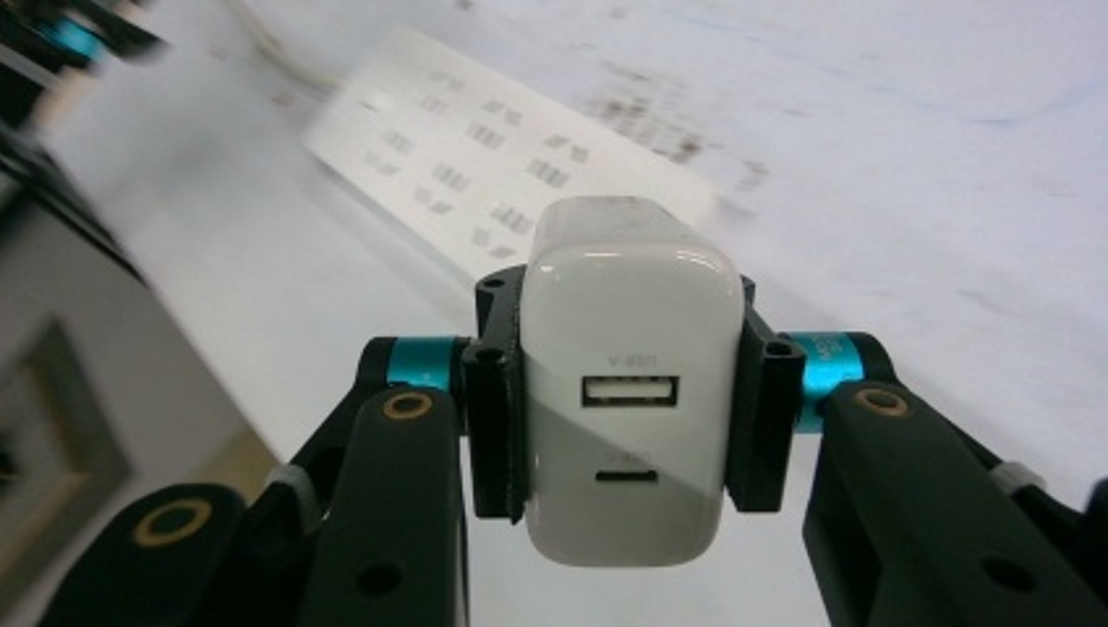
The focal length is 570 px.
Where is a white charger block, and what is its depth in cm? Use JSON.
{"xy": [633, 304], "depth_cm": 8.1}
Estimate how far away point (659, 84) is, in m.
0.28
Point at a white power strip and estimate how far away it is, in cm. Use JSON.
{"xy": [456, 144], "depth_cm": 26.8}
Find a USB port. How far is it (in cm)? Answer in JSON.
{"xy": [604, 390], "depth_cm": 8.5}
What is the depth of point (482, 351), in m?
0.08
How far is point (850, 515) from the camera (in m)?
0.07
